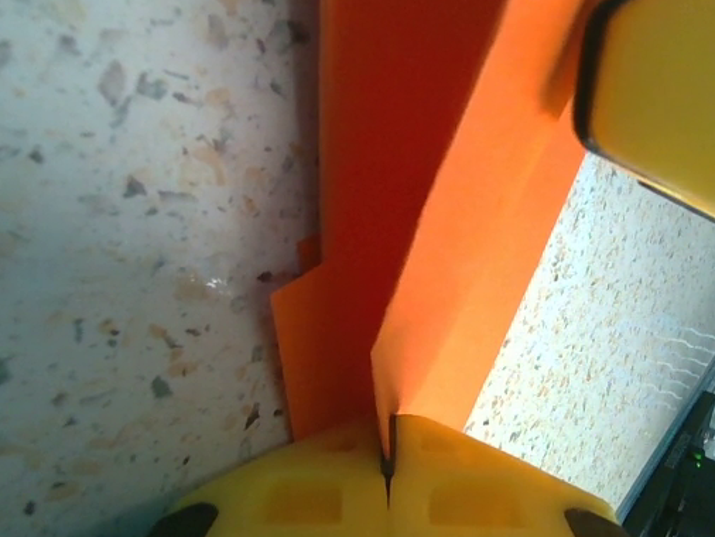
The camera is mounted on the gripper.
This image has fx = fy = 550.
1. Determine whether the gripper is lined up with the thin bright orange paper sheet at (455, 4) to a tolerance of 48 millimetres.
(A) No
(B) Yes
A
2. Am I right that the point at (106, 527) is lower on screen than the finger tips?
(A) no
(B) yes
B
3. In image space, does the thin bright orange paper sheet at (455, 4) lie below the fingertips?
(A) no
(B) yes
A
